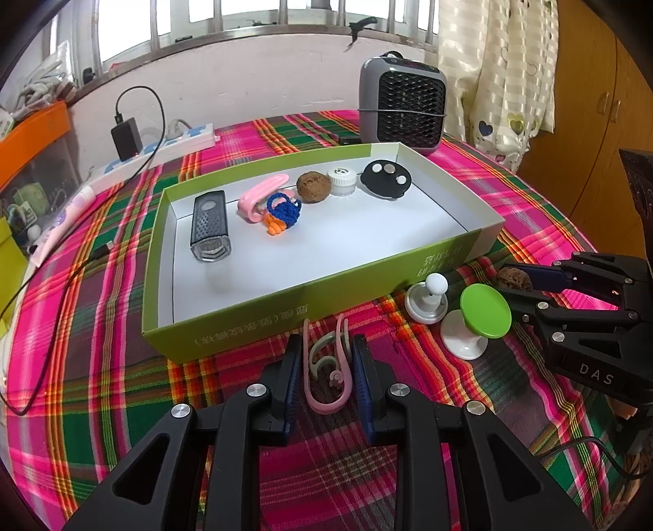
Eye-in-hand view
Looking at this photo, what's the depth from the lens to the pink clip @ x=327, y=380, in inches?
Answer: Approx. 4.6 inches.
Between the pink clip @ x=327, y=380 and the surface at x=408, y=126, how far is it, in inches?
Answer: Approx. 11.2 inches.
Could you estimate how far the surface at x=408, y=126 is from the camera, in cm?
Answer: Approx. 25.0 centimetres.
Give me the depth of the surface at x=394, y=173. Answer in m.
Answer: Approx. 0.209 metres.
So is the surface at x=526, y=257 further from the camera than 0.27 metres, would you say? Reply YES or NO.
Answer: NO.
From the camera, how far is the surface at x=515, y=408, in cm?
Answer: Approx. 9.8 centimetres.
